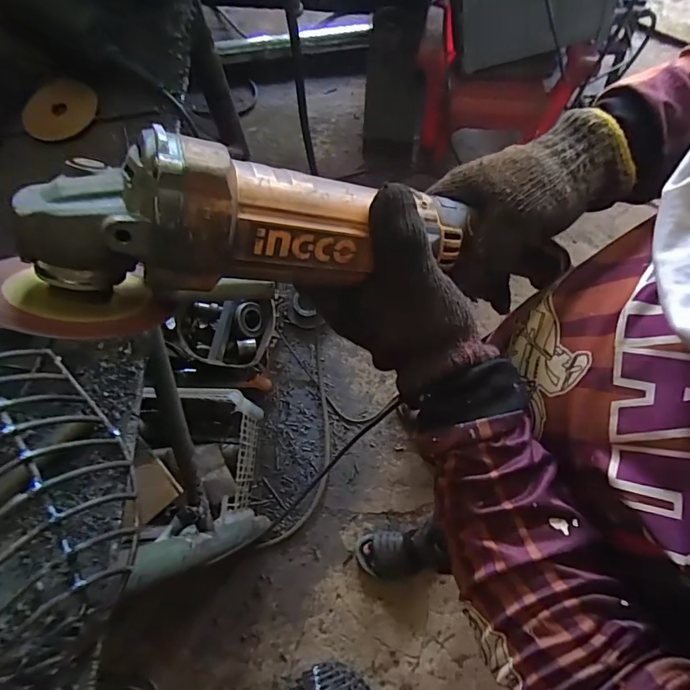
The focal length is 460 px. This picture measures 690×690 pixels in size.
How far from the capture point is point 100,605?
330mm

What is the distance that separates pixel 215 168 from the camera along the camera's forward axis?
0.21 m

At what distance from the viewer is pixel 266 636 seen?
3.652 feet

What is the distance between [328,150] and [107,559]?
1.39 m

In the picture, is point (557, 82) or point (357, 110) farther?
point (357, 110)

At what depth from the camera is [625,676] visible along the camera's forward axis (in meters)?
0.21

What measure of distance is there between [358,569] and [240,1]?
1560 millimetres

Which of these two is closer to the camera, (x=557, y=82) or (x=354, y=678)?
(x=354, y=678)

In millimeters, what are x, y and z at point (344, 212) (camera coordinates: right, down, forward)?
(0, -73, 255)

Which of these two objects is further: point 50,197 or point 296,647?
point 296,647

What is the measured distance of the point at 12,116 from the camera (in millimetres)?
457

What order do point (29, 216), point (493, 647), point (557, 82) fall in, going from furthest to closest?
1. point (557, 82)
2. point (493, 647)
3. point (29, 216)

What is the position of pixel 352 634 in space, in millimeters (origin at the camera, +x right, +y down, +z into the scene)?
(18, 698, 1113)

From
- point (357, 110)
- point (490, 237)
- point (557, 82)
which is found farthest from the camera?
point (357, 110)

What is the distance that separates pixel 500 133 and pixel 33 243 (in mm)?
1409

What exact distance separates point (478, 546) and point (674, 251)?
18.0cm

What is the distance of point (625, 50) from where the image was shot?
4.530 ft

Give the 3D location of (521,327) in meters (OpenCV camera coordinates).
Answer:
(0.125, -0.012, 0.326)

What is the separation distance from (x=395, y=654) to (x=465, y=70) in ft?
4.88

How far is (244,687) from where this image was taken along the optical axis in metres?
1.09

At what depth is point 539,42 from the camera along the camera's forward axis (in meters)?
1.19

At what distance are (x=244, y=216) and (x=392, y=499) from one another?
109.0 centimetres

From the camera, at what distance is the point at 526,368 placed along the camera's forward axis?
304 mm
